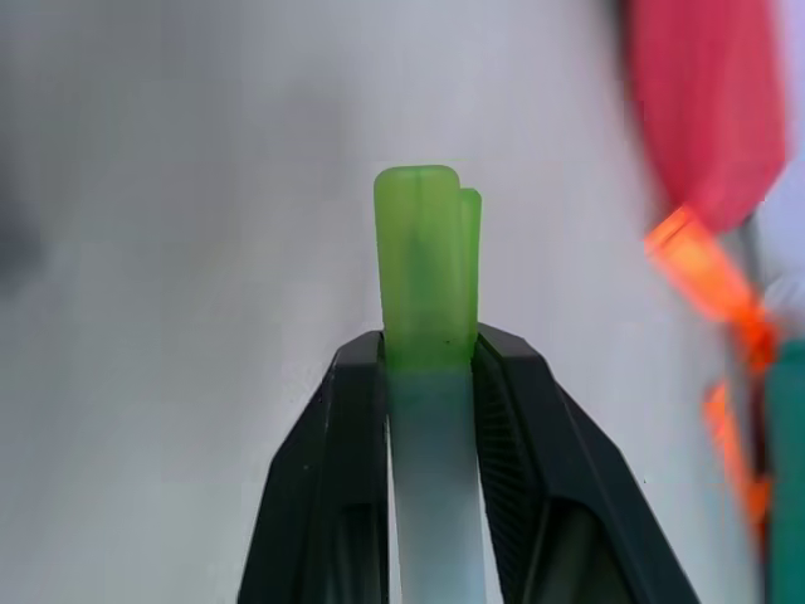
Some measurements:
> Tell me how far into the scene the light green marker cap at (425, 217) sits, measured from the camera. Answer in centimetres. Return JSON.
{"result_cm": 8.2}
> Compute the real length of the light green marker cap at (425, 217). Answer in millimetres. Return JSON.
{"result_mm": 34}
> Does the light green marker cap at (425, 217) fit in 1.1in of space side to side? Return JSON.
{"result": true}
